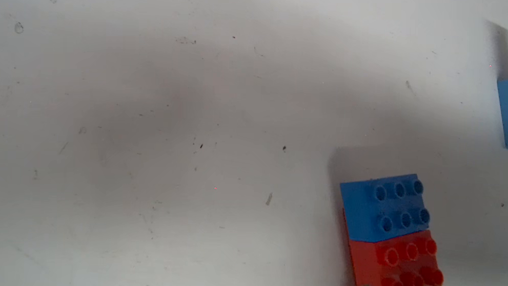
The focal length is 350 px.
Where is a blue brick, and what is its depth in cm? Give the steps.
Pixel: (386, 213)
Edges: (345, 215), (423, 202)
Apparent size = √((423 - 345)² + (215 - 202)²) = 79 px
Real size ≈ 4.9 cm
Depth = focal length · real size / apparent size = 350 · 4.9 / 79 = 21.7 cm
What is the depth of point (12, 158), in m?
0.169
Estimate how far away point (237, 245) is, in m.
0.203
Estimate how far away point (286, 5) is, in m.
0.261
